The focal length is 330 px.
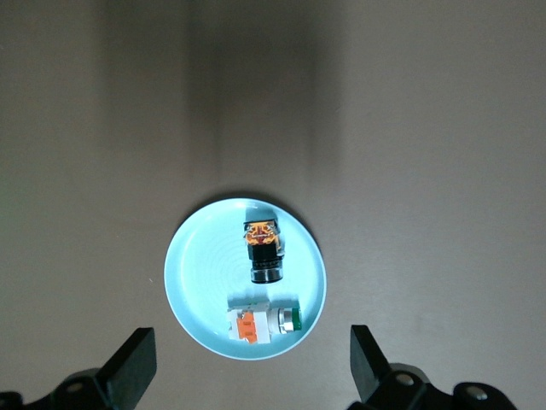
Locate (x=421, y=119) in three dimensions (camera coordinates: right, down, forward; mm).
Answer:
(148, -91, 334)

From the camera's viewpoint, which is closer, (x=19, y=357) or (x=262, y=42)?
(x=262, y=42)

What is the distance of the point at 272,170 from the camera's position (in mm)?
363

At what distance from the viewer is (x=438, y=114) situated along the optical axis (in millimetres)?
332

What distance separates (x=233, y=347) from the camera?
1.255ft

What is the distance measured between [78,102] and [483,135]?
45.0cm

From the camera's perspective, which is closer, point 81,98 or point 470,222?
point 470,222

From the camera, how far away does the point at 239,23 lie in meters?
0.351

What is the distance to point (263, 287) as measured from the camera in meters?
0.378

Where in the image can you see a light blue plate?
[201, 272]

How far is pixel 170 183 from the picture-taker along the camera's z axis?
1.257 ft

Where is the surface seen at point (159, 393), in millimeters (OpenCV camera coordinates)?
(-148, 235, 417)

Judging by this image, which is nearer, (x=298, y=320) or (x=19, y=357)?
(x=298, y=320)

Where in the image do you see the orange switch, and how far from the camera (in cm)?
(262, 254), 34.7 cm

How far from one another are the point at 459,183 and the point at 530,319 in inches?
6.32

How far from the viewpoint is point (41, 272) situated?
1.392 ft

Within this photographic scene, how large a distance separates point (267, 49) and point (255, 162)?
0.395 ft

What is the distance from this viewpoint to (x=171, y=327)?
405 millimetres

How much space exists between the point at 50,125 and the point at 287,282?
34.2cm
